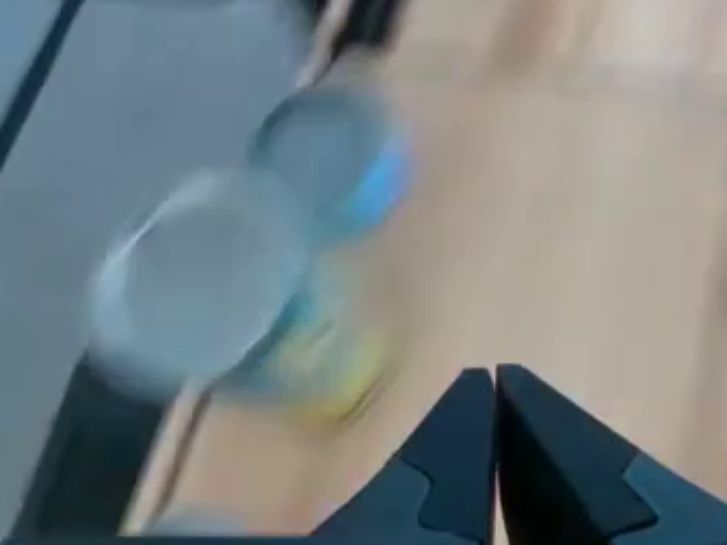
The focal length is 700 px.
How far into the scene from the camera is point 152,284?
0.21m

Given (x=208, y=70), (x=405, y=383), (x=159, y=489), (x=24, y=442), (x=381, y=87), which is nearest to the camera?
(x=405, y=383)

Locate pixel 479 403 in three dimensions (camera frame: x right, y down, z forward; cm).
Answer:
(1.5, 1.7, 9.0)

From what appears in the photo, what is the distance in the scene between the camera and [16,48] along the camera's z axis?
1.84m

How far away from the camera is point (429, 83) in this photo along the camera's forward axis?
32.0 centimetres

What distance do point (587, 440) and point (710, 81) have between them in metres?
0.25

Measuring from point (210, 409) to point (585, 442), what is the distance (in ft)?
0.82

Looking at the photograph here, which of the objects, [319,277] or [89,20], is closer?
[319,277]

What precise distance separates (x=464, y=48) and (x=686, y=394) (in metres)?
0.18

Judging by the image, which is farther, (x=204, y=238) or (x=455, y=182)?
(x=455, y=182)

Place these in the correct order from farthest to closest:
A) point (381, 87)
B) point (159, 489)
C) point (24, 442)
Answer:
point (24, 442) → point (381, 87) → point (159, 489)

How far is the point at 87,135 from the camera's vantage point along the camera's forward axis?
5.371 feet

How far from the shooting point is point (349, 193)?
28.4cm

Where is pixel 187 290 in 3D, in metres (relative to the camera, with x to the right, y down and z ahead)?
(-0.049, 0.005, 0.203)

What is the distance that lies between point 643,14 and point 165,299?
0.28 m

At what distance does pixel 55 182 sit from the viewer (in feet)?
5.31

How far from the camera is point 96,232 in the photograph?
4.998ft

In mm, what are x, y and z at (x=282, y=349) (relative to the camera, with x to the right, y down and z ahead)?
(-23, 22, 205)

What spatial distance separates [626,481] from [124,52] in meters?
1.81

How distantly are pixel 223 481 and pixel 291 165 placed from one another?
0.13 m

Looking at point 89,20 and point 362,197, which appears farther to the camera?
point 89,20

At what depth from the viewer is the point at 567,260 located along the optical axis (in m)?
0.27

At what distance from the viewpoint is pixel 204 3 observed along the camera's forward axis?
5.444 ft
